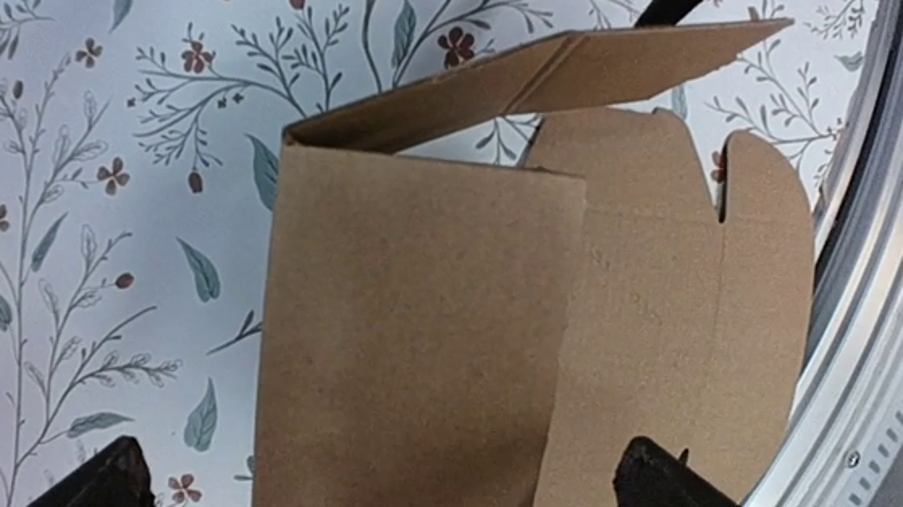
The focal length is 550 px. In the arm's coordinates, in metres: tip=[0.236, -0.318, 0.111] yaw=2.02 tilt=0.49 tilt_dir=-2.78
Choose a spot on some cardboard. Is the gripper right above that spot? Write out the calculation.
Cardboard: pixel (477, 325)
Where the gripper would land: (381, 462)
Gap right in the image ≈ 0.018 m
Gap up in the image ≈ 0.029 m
Image right, in the arm's axes = (cos(yaw), sin(yaw)) = (cos(2.02), sin(2.02)) = (-0.434, 0.901)
Image up, in the arm's axes = (-sin(yaw), cos(yaw)) = (-0.901, -0.434)
Move = gap right × image right + gap up × image up = 0.018 × (-0.434, 0.901) + 0.029 × (-0.901, -0.434) = (-0.034, 0.004) m
Goal = tip + move = (0.236, -0.318) + (-0.034, 0.004) = (0.202, -0.314) m
Length of the move = √((-0.034)² + 0.004²) = 0.034 m
Lined up (within 0.02 m)? 0.034 ≥ 0.02, so no
